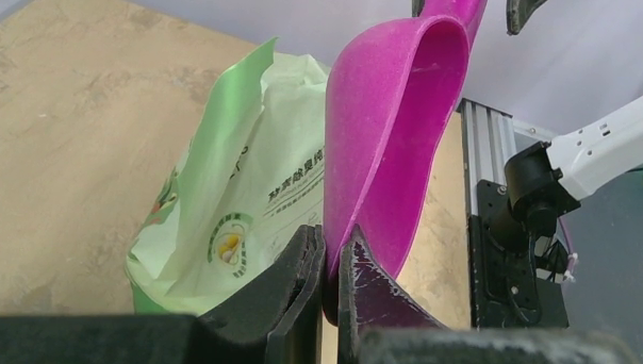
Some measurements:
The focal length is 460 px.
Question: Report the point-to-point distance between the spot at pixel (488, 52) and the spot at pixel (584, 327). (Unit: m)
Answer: 0.447 meters

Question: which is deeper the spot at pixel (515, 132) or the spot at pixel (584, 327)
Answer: the spot at pixel (515, 132)

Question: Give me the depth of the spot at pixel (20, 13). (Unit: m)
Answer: 0.683 meters

